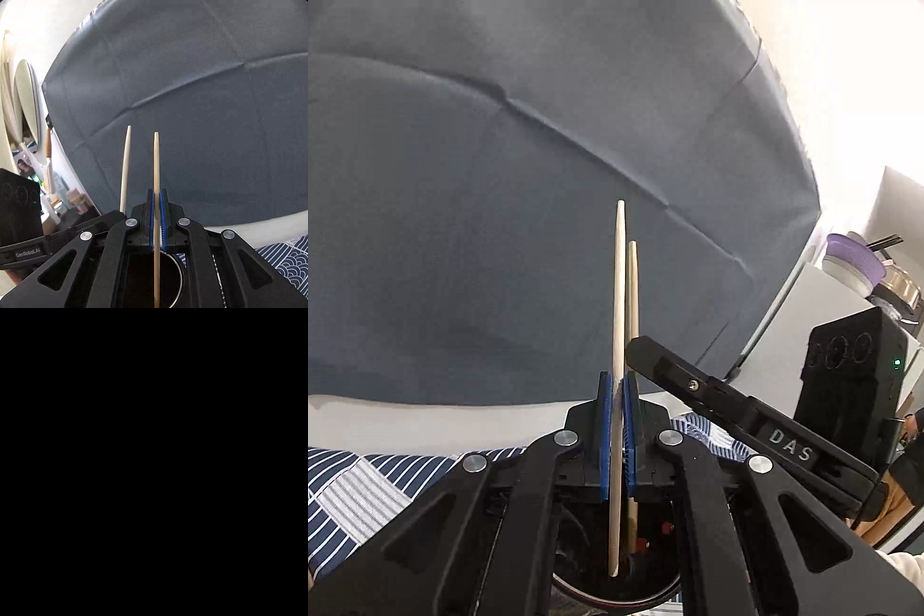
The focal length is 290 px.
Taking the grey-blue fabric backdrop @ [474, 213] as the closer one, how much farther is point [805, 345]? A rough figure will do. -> 528 mm
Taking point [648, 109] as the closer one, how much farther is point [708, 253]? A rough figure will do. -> 185 mm
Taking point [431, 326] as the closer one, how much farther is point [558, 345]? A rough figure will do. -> 111 mm
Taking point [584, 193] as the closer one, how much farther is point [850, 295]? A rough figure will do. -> 396 mm
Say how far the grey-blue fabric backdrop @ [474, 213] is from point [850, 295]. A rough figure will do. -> 906 mm
